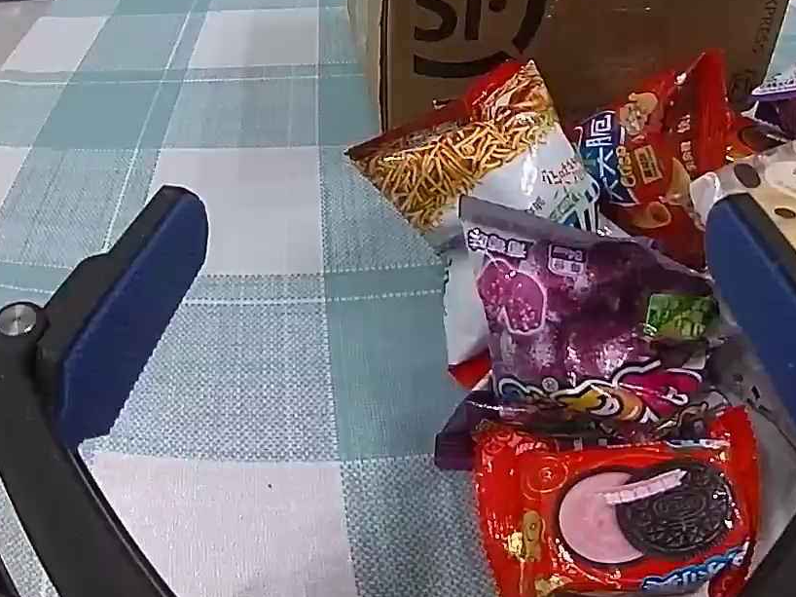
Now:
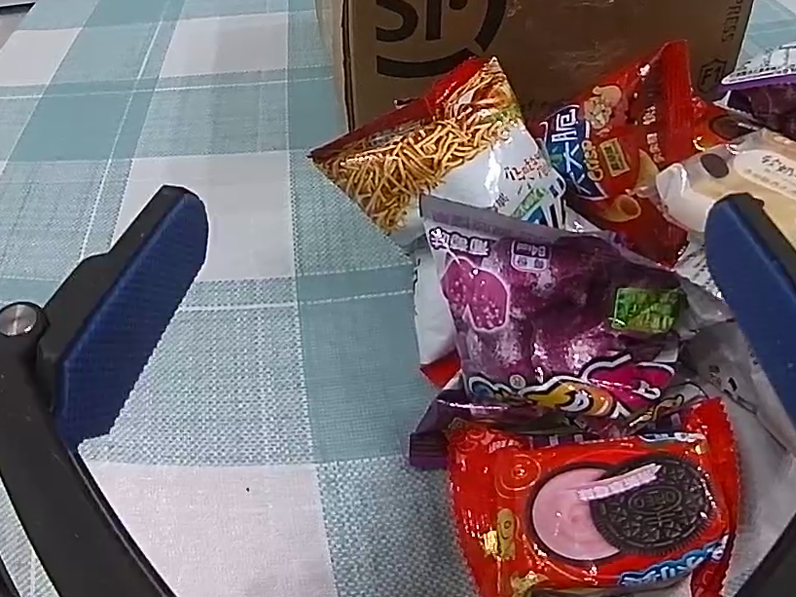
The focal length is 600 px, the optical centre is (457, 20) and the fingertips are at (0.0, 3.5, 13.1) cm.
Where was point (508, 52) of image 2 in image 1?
[545, 55]
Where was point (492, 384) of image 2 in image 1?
[524, 386]
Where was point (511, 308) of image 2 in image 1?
[547, 311]
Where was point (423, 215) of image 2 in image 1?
[462, 216]
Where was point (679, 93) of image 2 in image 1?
[714, 102]
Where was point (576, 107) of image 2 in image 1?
[611, 113]
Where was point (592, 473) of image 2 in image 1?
[618, 477]
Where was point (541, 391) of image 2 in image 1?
[572, 394]
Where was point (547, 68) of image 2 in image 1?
[583, 73]
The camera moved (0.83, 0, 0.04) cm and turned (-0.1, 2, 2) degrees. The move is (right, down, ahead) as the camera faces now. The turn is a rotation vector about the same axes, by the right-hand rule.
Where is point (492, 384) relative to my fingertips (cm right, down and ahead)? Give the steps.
In image 1: (524, 386)
Lens distortion: too large to triangulate
Estimated depth: about 16.3 cm
Right of the camera: about 1.1 cm
Down from the camera: about 11.4 cm
From the fingertips = (right, down, depth) - fingertips = (1.1, 11.4, 16.3) - (0.0, 3.5, 13.1) = (1.1, 7.9, 3.2) cm
Would closing now pinch that exact spot? no
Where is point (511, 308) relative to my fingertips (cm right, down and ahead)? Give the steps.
In image 1: (547, 311)
Lens distortion: too large to triangulate
Estimated depth: about 16.9 cm
Right of the camera: about 1.7 cm
Down from the camera: about 8.9 cm
From the fingertips = (right, down, depth) - fingertips = (1.7, 8.9, 16.9) - (0.0, 3.5, 13.1) = (1.7, 5.4, 3.8) cm
Would closing now pinch that exact spot? no
